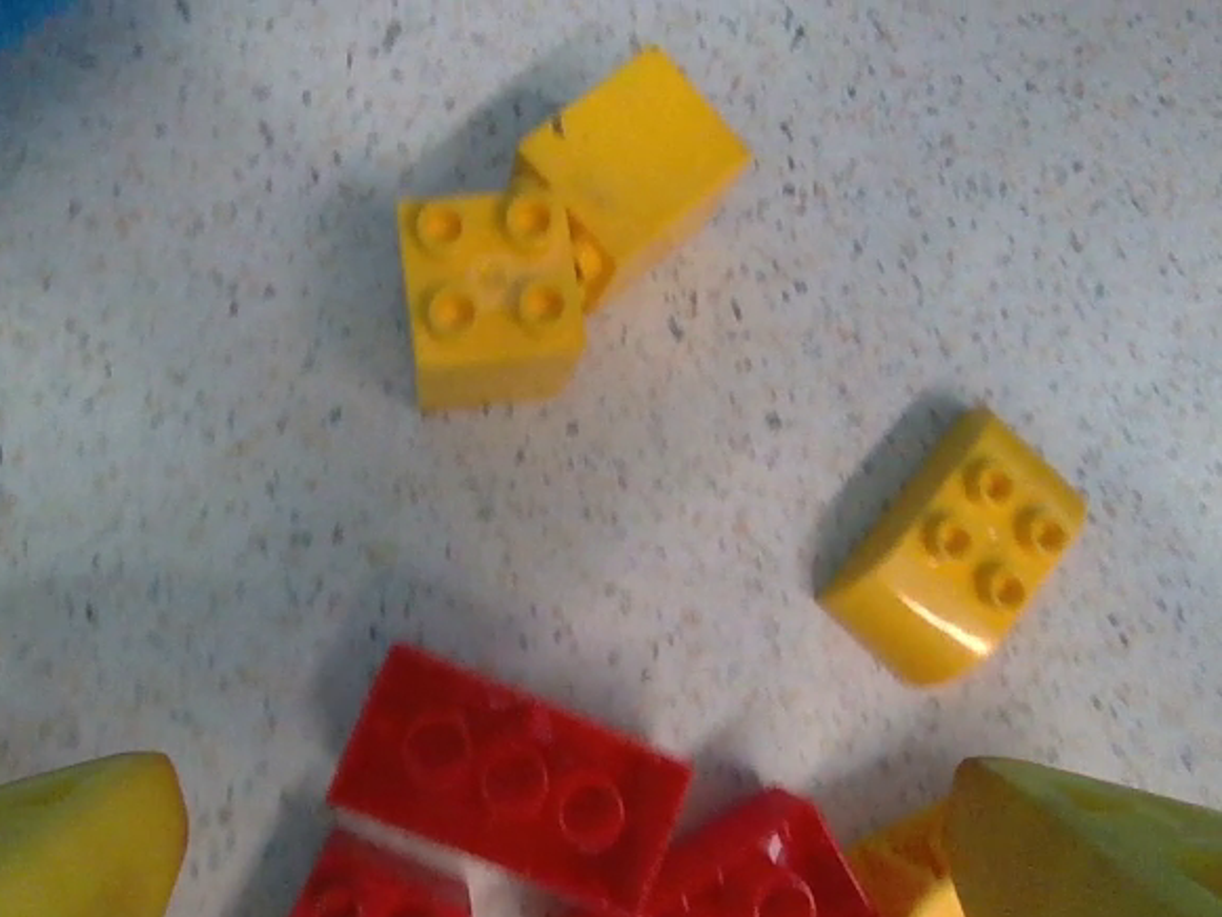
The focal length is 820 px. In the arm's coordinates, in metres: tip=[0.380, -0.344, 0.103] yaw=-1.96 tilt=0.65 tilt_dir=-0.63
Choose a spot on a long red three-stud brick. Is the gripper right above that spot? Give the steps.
Long red three-stud brick: pixel (507, 772)
Where the gripper would land: (503, 733)
Gap right in the image ≈ 0.001 m
Gap up in the image ≈ -0.007 m
Image right, in the arm's axes = (cos(yaw), sin(yaw)) = (cos(-1.96), sin(-1.96)) = (-0.379, -0.925)
Image up, in the arm's axes = (-sin(yaw), cos(yaw)) = (0.925, -0.379)
Move = gap right · image right + gap up · image up = 0.001 · (-0.379, -0.925) + (-0.007) · (0.925, -0.379) = (-0.007, 0.002) m
Target = tip + move = (0.380, -0.344) + (-0.007, 0.002) = (0.373, -0.342) m
Length of the move = √((-0.007)² + 0.002²) = 0.007 m
Lined up (within 0.02 m)? 0.007 < 0.02, so yes
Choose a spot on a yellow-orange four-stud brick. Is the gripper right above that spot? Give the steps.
Yellow-orange four-stud brick: pixel (495, 297)
Where the gripper would land: (503, 733)
Gap right in the image ≈ -0.004 m
Gap up in the image ≈ 0.079 m
Image right, in the arm's axes = (cos(yaw), sin(yaw)) = (cos(-1.96), sin(-1.96)) = (-0.379, -0.925)
Image up, in the arm's axes = (-sin(yaw), cos(yaw)) = (0.925, -0.379)
Move = gap right · image right + gap up · image up = -0.004 · (-0.379, -0.925) + 0.079 · (0.925, -0.379) = (0.075, -0.026) m
Target = tip + move = (0.380, -0.344) + (0.075, -0.026) = (0.455, -0.370) m
Length of the move = √(0.075² + (-0.026)²) = 0.079 m
Lined up (within 0.02 m)? 0.079 ≥ 0.02, so no
